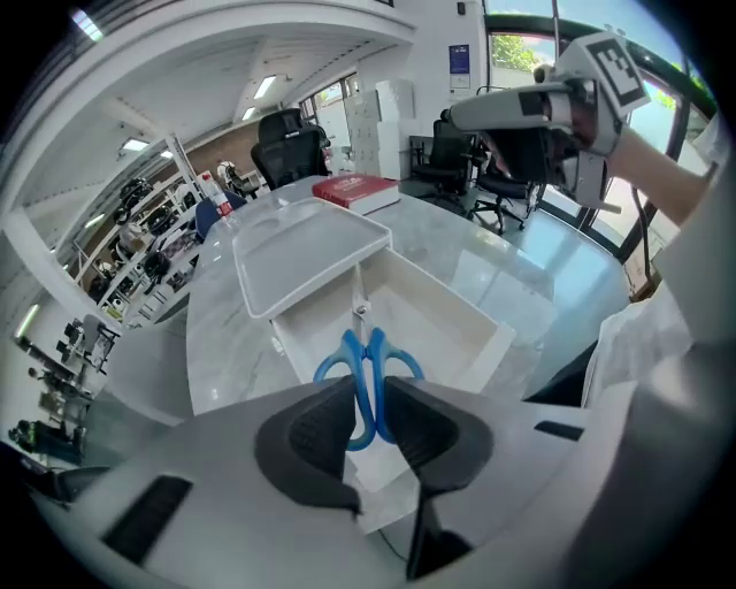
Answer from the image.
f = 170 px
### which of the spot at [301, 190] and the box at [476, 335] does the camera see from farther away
The spot at [301, 190].

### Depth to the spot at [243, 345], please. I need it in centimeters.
Approx. 23.0 centimeters.

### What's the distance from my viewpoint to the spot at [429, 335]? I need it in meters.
Approx. 0.200 meters.

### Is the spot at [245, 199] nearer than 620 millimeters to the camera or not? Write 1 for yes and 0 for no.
0

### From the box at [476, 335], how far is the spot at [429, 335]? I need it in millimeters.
Approx. 54 millimeters.

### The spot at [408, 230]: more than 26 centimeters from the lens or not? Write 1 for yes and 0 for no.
1

